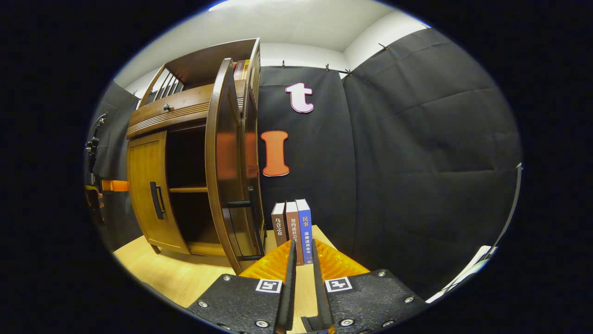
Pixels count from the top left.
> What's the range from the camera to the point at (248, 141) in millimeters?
465 millimeters.
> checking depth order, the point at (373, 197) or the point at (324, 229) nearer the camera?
The point at (373, 197).
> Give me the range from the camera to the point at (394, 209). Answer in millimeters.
656 millimeters.
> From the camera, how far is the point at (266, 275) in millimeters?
76 millimeters.
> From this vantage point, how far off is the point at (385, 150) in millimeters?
739 millimeters.
